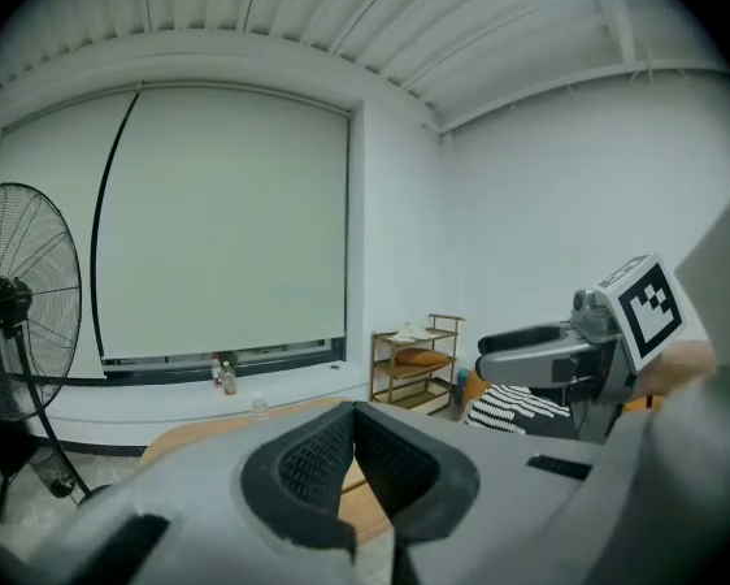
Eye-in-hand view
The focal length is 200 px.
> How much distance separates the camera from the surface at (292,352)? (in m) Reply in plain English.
About 1.57 metres from the camera.
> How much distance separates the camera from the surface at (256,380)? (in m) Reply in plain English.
About 1.20 metres from the camera.
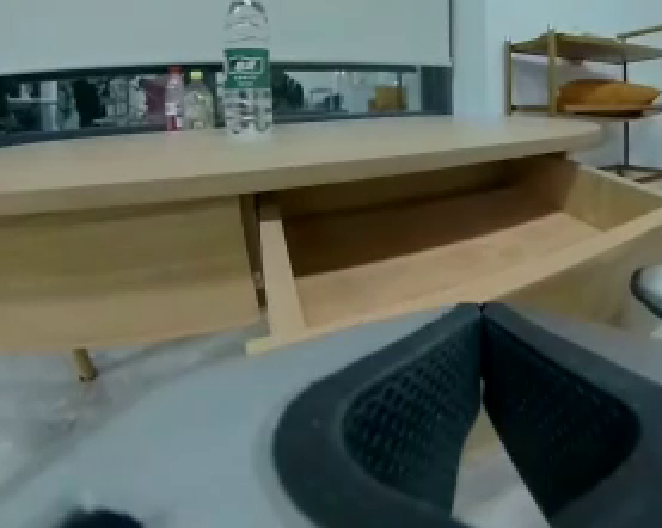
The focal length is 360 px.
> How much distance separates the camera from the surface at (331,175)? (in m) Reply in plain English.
About 0.27 metres from the camera.
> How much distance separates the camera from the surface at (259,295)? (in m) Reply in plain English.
About 0.36 metres from the camera.
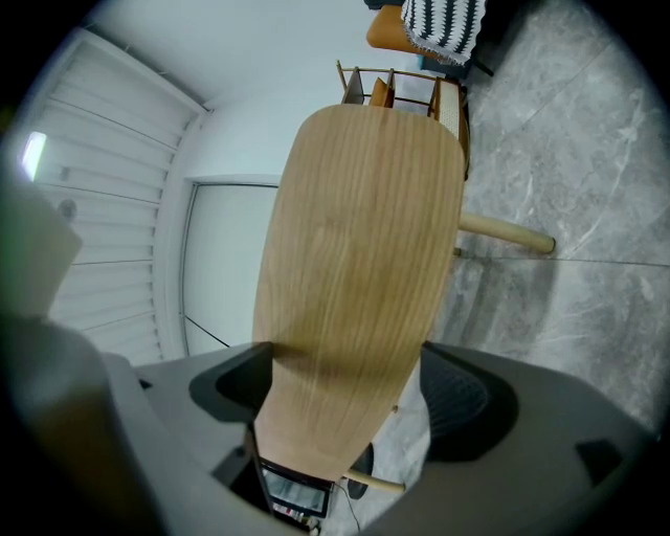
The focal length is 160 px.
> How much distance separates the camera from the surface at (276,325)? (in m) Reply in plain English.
About 0.09 metres from the camera.
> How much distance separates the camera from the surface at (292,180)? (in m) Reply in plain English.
About 0.08 metres from the camera.
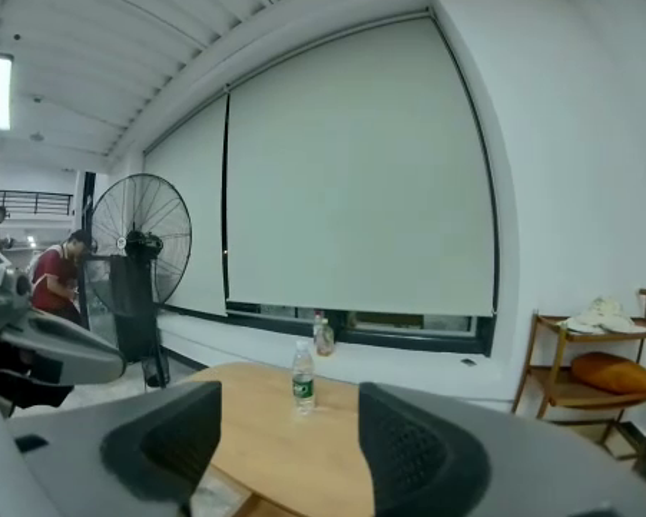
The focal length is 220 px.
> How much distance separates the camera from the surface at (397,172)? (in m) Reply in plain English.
About 1.19 metres from the camera.
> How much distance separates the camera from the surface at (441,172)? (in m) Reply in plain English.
About 1.10 metres from the camera.
